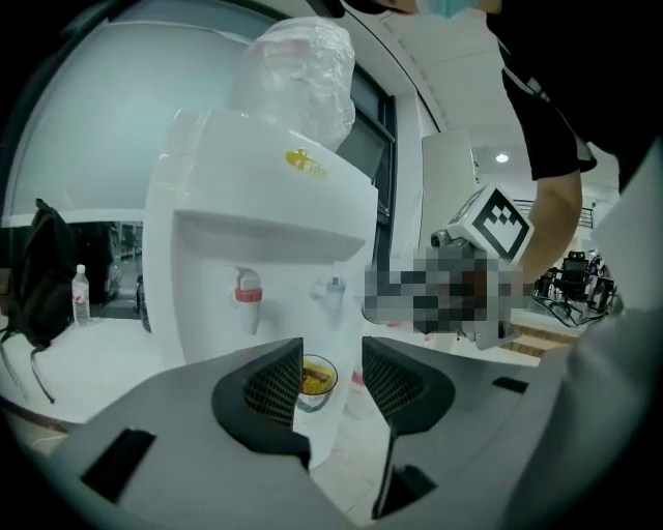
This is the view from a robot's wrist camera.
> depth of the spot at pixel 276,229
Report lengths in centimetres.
17.1 cm
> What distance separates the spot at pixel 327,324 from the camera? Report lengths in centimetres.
27.5 cm
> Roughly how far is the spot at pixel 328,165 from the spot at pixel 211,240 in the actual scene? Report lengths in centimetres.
17.1 cm
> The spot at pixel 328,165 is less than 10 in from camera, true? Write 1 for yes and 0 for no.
1
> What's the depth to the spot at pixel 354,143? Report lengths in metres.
1.147 m
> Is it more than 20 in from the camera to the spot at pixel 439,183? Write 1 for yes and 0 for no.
1
